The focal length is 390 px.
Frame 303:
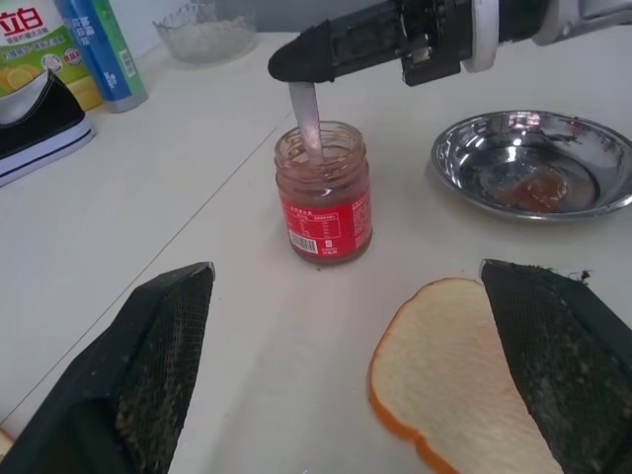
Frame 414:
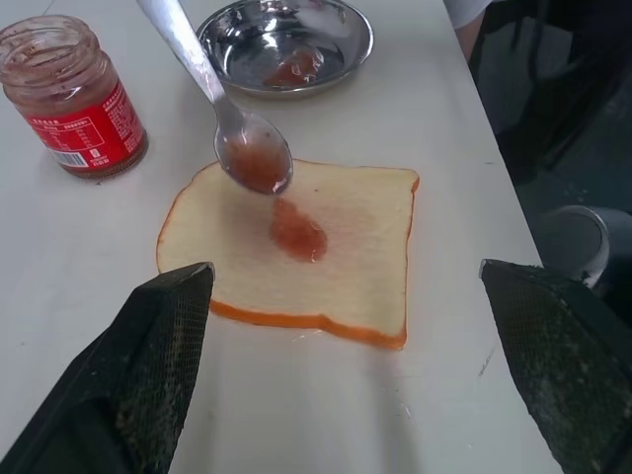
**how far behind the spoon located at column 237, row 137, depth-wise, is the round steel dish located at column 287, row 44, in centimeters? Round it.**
16 cm.

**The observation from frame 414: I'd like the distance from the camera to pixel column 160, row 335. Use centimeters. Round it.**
I'd say 7 cm.

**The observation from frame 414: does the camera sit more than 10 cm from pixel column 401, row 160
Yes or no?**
yes

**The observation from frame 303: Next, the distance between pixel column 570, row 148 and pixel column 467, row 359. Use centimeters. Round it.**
roughly 21 cm

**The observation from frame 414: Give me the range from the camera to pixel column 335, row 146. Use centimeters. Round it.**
It's roughly 26 cm from the lens.

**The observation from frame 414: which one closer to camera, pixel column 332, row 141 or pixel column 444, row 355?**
That's pixel column 444, row 355.

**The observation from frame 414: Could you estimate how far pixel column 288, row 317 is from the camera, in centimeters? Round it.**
I'd estimate 19 cm.

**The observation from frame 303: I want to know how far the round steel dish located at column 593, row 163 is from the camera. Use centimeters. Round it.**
Maybe 28 cm.

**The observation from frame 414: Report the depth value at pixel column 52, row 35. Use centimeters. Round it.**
21 cm, roughly.

